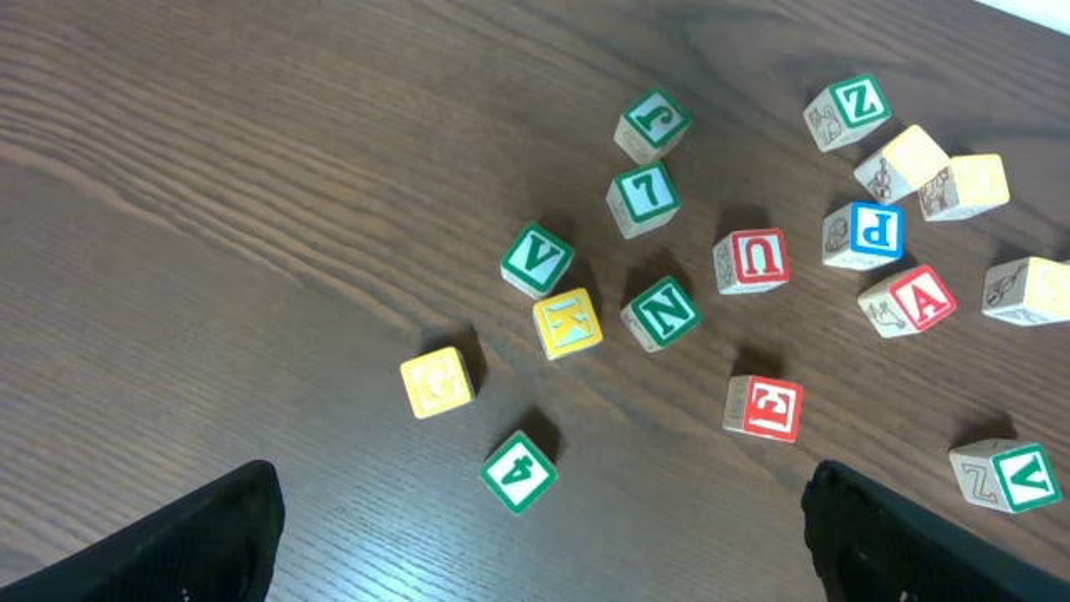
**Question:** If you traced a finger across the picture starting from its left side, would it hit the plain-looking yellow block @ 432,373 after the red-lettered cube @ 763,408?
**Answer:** no

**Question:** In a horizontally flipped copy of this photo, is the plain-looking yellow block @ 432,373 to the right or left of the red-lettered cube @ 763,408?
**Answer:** right

